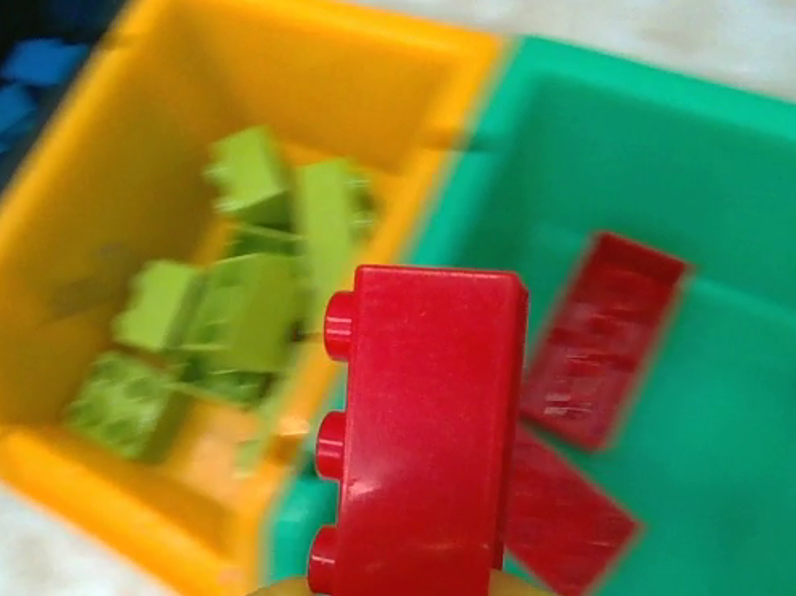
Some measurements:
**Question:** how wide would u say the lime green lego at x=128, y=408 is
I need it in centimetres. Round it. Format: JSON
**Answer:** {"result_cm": 4}

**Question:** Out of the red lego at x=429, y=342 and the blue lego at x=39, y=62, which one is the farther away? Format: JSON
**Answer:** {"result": "blue lego"}

